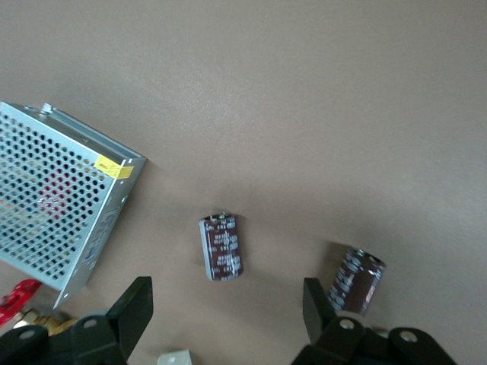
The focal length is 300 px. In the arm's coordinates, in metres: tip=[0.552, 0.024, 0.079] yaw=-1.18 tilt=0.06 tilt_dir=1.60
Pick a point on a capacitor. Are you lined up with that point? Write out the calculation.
Capacitor: at (224, 265)
Spot straight below the gripper: (237, 260)
Error right in the picture ≈ -0.010 m
Error up in the picture ≈ -0.003 m
Picture right, in the arm's axes = (cos(yaw), sin(yaw)) = (cos(-1.18), sin(-1.18)) = (0.381, -0.925)
Picture up, in the arm's axes = (-sin(yaw), cos(yaw)) = (0.925, 0.381)
Move = error right × picture right + error up × picture up = -0.010 × (0.381, -0.925) + (-0.003) × (0.925, 0.381) = (-0.007, 0.008) m
Goal = tip + move = (0.552, 0.024) + (-0.007, 0.008) = (0.545, 0.032) m
Length of the move = √((-0.007)² + 0.008²) = 0.011 m
Lined up (within 0.02 m)? 0.011 < 0.02, so yes
